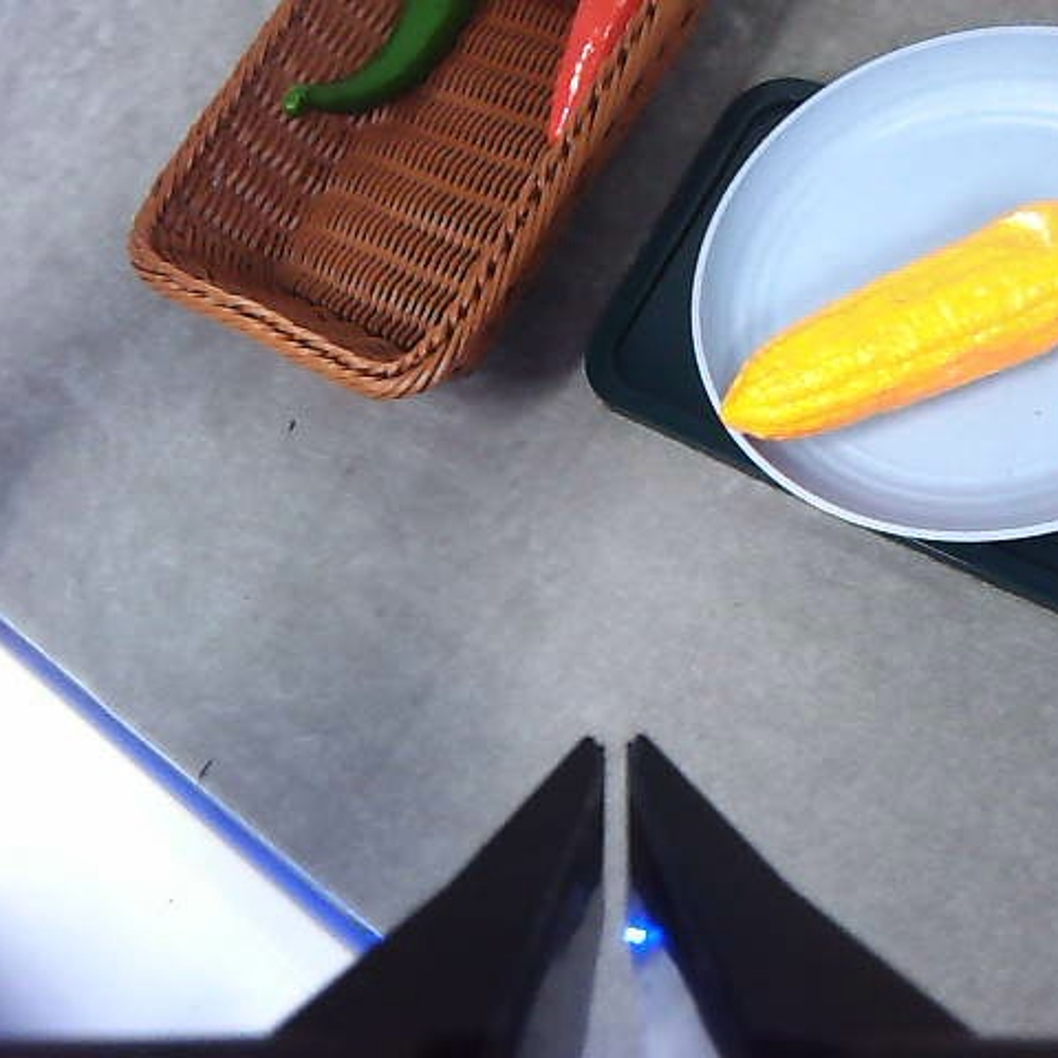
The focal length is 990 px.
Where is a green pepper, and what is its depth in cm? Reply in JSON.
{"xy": [384, 71], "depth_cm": 46.6}
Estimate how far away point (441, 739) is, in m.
0.390
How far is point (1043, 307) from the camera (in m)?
0.321
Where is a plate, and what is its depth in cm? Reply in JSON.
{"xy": [977, 122], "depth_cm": 38.7}
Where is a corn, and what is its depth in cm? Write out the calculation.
Location: (1001, 296)
Endpoints: (892, 274), (949, 388)
Apparent size = sqrt((949 - 892)**2 + (388 - 274)**2) = 127 px
Real size ~ 4.3 cm
Depth = focal length * real size / apparent size = 990 * 4.3 / 127 = 33.5 cm
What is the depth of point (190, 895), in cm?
40.5
